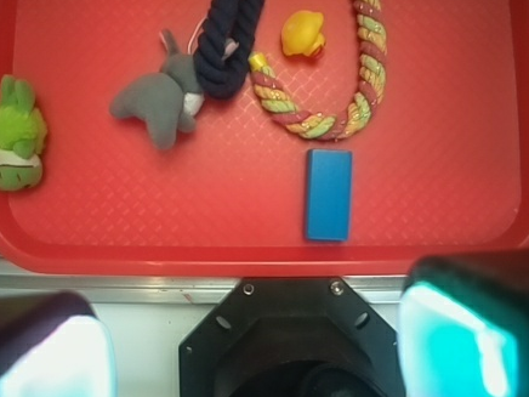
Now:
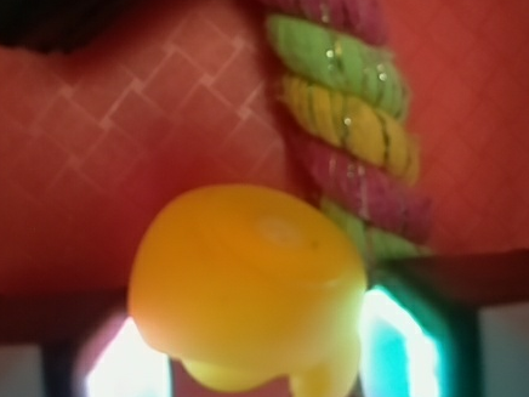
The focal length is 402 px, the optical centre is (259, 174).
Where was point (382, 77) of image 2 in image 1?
out of view
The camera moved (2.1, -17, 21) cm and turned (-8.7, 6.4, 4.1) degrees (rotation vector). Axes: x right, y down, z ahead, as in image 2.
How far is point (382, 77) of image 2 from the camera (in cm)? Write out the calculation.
Match in image 1: out of view, so can't triangulate
Estimated depth: about 6.0 cm
